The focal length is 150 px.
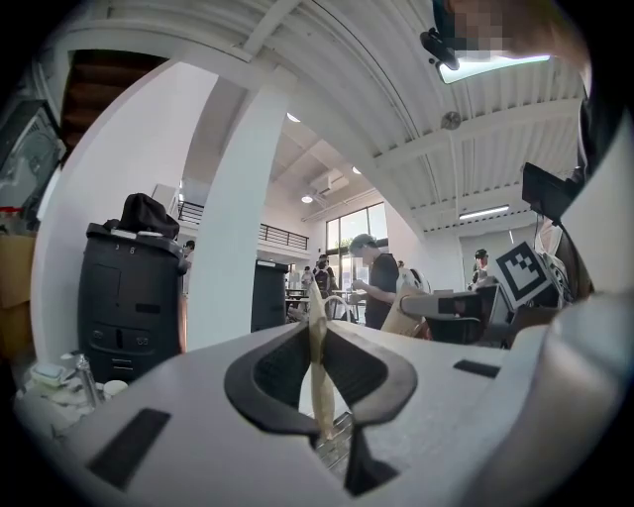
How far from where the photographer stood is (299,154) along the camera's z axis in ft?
16.95

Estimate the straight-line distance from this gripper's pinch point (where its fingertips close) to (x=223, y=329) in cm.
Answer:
46.8

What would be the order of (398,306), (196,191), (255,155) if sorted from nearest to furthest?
(398,306) → (255,155) → (196,191)

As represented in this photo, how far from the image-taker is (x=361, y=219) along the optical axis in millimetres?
6525

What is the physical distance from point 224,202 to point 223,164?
158mm

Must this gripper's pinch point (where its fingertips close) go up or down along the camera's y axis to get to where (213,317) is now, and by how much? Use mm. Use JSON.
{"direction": "down", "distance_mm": 152}

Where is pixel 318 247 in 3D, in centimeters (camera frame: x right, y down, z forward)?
(11.2, -26.3, 794.0)

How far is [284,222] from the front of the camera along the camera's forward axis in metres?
7.49

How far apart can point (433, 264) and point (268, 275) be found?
5092 mm

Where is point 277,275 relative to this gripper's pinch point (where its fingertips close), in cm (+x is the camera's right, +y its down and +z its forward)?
(-28.4, 11.8, 93.6)

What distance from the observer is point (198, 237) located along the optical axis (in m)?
0.40

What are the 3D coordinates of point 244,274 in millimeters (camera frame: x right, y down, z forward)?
(-249, 79, 484)

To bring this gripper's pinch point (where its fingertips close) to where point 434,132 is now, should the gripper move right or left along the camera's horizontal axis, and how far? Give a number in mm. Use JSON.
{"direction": "right", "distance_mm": 1403}

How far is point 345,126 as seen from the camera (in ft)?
4.47

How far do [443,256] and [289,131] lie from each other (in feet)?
21.18

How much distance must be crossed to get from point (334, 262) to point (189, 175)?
23.414 ft

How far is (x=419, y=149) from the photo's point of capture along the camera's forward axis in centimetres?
139.9

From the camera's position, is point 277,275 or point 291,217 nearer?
point 277,275

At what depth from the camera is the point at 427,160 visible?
1.69 metres

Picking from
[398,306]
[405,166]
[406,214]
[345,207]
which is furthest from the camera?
[345,207]

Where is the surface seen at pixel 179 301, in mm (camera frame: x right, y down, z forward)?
(-745, 271, 627)

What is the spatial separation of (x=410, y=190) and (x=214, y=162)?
631.8 centimetres

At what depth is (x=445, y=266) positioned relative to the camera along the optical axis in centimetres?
378.5

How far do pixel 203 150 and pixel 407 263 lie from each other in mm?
8277

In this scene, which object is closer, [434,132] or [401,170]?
[434,132]

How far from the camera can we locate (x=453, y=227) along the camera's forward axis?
3709 mm

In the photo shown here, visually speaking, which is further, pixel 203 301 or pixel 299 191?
pixel 299 191
